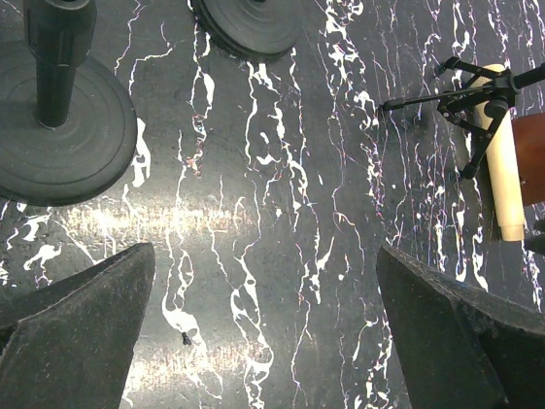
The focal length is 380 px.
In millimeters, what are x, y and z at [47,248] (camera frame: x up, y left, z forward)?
(-28, 146, 243)

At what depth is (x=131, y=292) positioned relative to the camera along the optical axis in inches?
4.91

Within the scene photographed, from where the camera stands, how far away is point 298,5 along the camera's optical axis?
0.371 meters

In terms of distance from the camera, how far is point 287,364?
0.321 metres

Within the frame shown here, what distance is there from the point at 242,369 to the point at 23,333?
0.835ft

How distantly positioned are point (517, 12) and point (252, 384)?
725 mm

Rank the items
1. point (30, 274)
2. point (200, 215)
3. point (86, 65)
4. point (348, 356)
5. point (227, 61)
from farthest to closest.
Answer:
point (348, 356) > point (227, 61) > point (200, 215) > point (86, 65) > point (30, 274)

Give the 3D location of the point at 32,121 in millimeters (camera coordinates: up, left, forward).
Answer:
(51, 149, 234)

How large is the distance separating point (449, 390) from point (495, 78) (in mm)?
401

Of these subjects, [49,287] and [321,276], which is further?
[321,276]

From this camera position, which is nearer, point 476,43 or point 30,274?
point 30,274

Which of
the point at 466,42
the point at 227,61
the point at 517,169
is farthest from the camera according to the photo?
the point at 466,42

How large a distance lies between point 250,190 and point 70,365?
0.247 m

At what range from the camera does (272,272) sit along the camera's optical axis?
32.7cm

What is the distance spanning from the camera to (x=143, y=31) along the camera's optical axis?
29.8cm

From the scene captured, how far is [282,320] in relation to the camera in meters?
0.324

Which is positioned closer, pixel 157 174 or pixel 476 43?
pixel 157 174

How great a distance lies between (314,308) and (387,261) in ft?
0.715

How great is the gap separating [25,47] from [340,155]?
27.5 cm

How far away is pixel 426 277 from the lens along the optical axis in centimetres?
10.6

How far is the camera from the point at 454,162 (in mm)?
486

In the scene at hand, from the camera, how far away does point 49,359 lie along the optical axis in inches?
3.08

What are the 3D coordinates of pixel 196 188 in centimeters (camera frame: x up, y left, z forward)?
(1.2, 6.0, 30.2)
